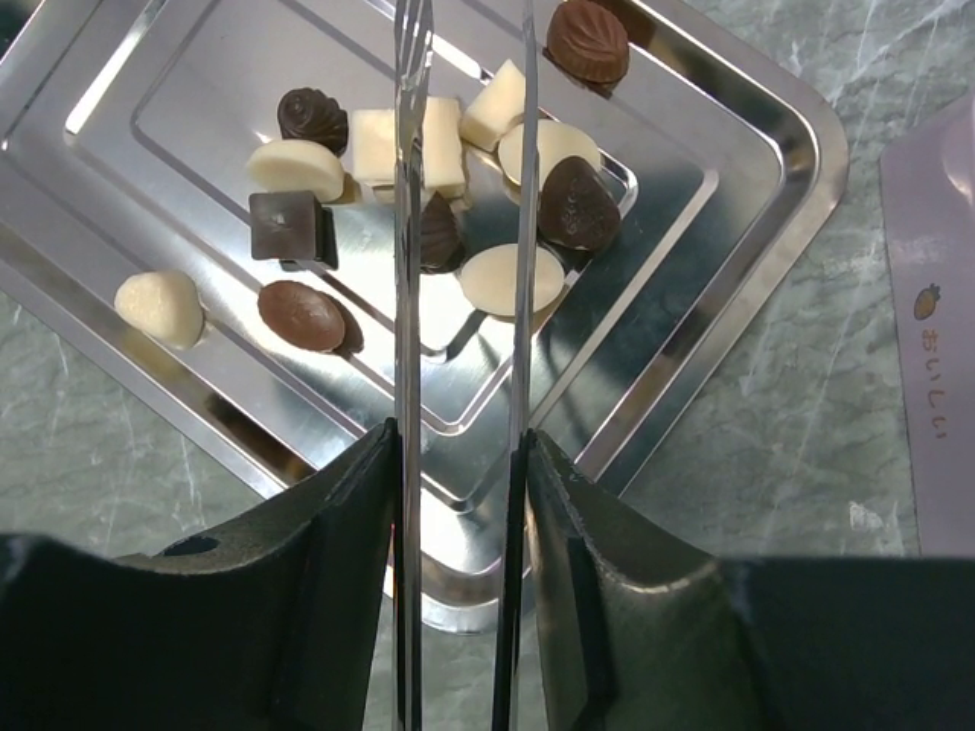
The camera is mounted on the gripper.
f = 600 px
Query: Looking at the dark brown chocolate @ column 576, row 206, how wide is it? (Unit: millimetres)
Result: 29 millimetres
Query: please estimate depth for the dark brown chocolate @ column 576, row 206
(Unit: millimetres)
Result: 223 millimetres
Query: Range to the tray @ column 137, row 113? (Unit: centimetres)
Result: 25.9 centimetres
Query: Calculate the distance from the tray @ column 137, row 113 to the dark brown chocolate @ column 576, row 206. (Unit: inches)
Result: 7.8 inches
